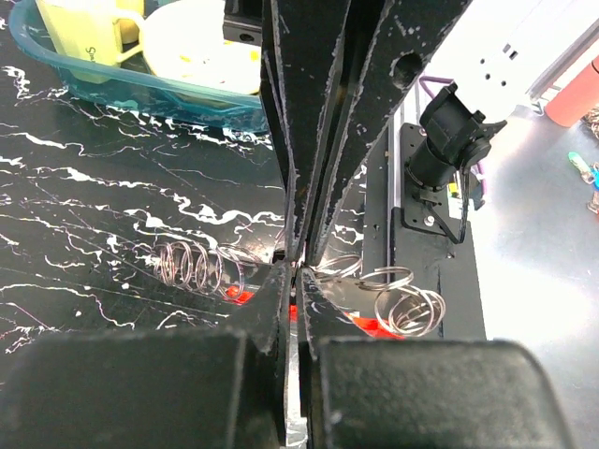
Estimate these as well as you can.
Measure the straight-line distance from the point at (166,21) to the point at (135,66). [inches] Answer: 3 inches
Measure the straight-line distance from the point at (463,319) to the point at (298,139). [inches] Answer: 16 inches
Measure the straight-line distance from the point at (574,77) to the point at (16,315). [inches] Answer: 37 inches
From the camera's point of view, is the point at (298,139) or the point at (166,21) farther away? Answer: the point at (166,21)
